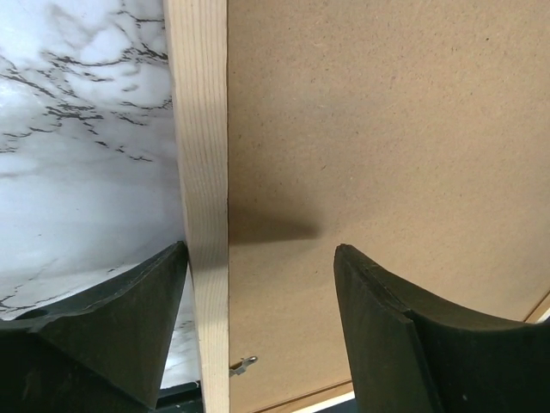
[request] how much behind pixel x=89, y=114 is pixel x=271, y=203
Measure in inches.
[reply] 1.6 inches
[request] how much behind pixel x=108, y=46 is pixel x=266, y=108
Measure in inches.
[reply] 0.9 inches
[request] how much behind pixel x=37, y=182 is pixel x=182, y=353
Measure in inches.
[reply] 3.4 inches
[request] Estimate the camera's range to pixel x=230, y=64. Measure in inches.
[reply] 4.3 inches
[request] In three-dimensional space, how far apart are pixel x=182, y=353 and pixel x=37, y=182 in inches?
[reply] 5.1 inches
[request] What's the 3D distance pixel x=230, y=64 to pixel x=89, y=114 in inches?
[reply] 1.9 inches
